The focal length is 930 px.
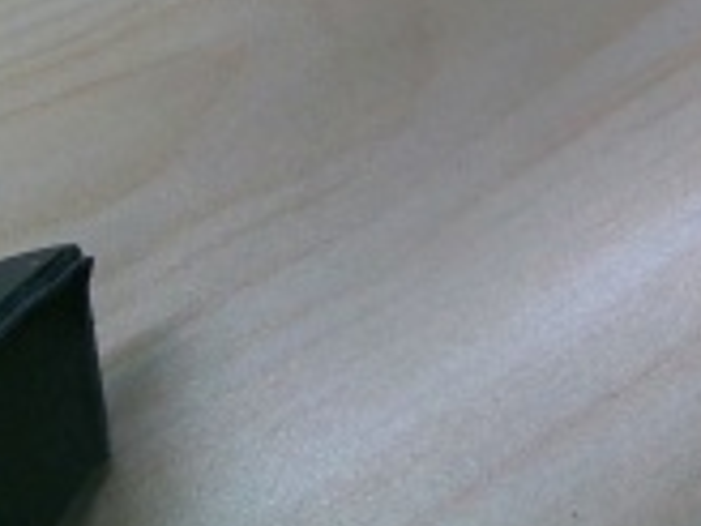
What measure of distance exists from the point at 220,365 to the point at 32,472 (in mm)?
29

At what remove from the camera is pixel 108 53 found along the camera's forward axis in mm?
124

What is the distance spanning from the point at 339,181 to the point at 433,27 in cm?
2.5

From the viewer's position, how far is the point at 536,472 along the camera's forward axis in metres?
0.096

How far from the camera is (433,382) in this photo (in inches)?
3.99

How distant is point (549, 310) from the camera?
0.339 feet

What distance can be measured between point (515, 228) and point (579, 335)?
0.049 feet

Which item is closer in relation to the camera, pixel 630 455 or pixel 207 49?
pixel 630 455

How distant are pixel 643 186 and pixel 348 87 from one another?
0.039 metres

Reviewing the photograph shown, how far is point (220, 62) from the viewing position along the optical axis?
0.122 meters

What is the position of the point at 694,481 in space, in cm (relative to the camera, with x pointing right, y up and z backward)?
(3.6, -2.3, -9.4)

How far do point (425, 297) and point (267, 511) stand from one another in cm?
2.8

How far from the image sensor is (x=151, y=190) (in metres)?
0.115

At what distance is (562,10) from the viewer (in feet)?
0.391

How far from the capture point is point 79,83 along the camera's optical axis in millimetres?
123

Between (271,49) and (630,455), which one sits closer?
(630,455)

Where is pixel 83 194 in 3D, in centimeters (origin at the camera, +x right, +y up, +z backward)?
(-3.2, 0.8, -11.6)

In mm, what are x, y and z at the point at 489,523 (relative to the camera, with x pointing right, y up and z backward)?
(14, -27, -95)

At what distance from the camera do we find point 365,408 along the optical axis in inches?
3.98

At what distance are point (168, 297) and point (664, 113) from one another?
0.064 metres
